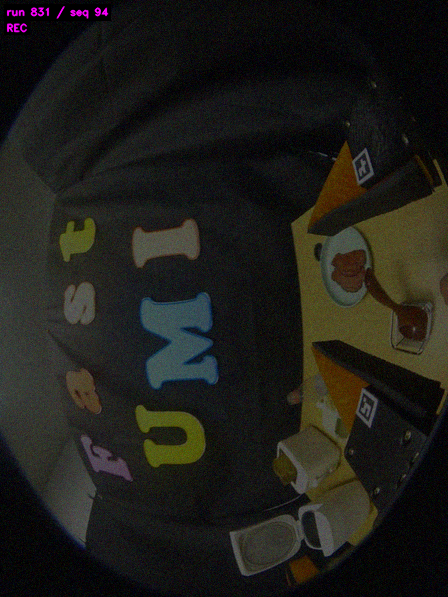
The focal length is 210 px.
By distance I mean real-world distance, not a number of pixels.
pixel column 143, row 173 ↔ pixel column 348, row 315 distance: 39.4 inches
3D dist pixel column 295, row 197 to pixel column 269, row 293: 16.8 inches
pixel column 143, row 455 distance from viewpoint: 27.9 inches
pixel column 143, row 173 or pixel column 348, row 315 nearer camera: pixel column 348, row 315
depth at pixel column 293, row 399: 15.8 inches
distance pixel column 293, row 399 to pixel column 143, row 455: 33.2 inches
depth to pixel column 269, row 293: 30.2 inches
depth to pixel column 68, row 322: 28.8 inches
